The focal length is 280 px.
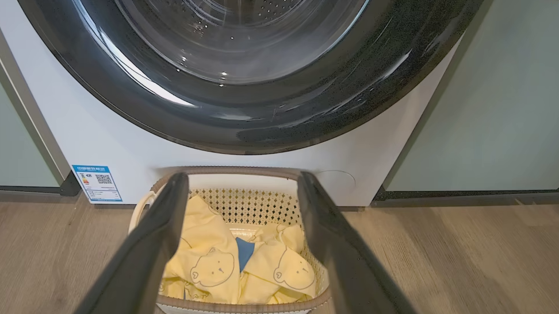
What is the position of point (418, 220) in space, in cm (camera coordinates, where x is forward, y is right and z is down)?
(68.5, 31.1, 14.2)

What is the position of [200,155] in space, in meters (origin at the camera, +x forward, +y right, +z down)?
(0.490, -0.138, -0.002)

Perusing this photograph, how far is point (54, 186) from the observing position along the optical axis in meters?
0.52

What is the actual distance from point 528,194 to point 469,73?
1.502 ft

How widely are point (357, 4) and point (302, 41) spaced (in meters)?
0.08

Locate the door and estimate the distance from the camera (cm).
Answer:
(67,53), 29.8 cm

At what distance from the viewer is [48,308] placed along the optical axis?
17.74 inches

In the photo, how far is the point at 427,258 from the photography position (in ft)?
2.02

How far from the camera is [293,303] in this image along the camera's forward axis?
1.204ft

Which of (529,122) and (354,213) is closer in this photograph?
(529,122)

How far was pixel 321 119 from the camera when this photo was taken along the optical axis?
395 mm

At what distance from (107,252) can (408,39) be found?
619 millimetres

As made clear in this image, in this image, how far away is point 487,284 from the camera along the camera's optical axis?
0.59m

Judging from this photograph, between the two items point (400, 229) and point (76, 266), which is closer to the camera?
point (76, 266)

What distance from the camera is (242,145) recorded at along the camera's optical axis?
420 millimetres

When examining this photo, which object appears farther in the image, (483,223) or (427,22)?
(483,223)

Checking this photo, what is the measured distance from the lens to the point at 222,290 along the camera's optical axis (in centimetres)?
43.4

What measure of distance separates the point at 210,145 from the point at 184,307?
21.4cm
